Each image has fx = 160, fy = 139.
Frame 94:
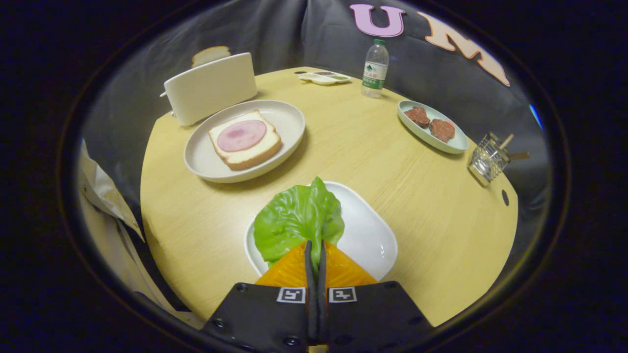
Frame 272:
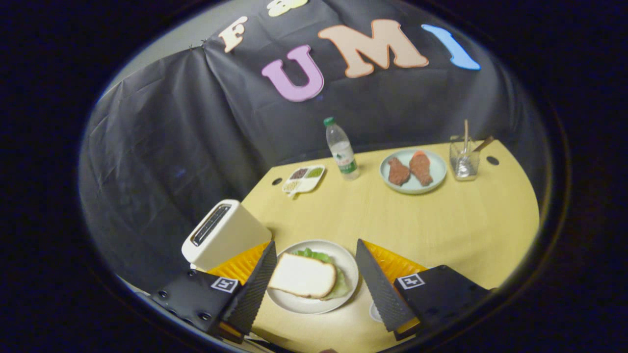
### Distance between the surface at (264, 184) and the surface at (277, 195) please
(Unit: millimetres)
About 173 mm.

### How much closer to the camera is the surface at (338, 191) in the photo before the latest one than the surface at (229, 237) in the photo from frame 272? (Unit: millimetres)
98 mm.

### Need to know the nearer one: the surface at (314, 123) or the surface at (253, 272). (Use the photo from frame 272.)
The surface at (253, 272).

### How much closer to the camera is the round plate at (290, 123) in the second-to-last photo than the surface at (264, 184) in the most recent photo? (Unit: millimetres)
470 mm.

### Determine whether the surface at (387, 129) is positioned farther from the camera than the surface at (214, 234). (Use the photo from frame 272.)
Yep.

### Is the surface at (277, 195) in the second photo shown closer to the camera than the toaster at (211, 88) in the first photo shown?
Nope.

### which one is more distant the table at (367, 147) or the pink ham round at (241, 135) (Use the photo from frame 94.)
The table.

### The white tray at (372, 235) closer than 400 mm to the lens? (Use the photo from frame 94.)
Yep.

